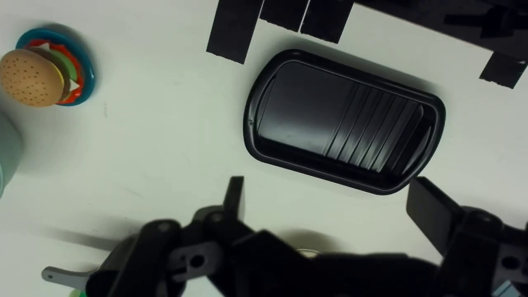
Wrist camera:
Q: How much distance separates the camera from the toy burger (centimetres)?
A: 34.8 centimetres
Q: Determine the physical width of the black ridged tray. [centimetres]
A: 15.5 centimetres
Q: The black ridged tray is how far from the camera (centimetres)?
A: 41.7 centimetres
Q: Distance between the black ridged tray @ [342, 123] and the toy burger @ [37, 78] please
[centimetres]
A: 37.7 centimetres
